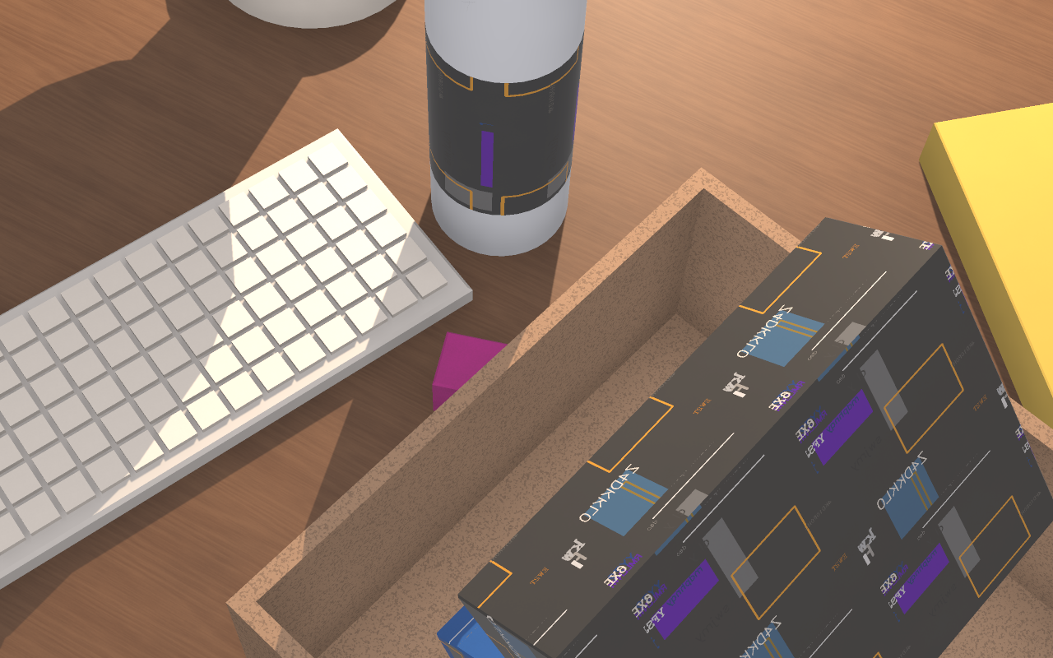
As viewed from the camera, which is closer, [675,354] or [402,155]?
[675,354]

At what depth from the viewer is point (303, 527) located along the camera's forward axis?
2.619 ft

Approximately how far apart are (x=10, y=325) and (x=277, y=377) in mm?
142

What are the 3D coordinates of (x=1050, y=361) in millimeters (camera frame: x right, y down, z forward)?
(265, 16, 817)

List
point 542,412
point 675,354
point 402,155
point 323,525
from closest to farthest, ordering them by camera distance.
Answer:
point 323,525
point 542,412
point 675,354
point 402,155

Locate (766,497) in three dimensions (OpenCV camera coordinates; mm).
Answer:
(86, 60, 578)

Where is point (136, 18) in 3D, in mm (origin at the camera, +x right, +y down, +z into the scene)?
(-231, -184, 955)

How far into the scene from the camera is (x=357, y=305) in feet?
2.765

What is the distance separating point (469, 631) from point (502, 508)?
0.362ft

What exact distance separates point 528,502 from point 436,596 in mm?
67

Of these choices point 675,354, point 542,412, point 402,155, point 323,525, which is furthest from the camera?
point 402,155

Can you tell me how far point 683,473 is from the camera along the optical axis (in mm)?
575

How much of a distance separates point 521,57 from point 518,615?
0.283 meters

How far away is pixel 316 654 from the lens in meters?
0.758

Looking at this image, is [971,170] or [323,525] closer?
[323,525]

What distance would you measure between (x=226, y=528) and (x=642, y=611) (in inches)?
12.04

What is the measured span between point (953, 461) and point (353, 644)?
0.981ft

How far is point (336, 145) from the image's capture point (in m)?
0.897

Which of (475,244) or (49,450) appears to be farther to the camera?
(475,244)

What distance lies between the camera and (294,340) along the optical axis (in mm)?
834

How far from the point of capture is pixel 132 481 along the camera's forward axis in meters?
0.793

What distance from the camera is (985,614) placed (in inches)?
30.86

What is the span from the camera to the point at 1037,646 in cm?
77.7
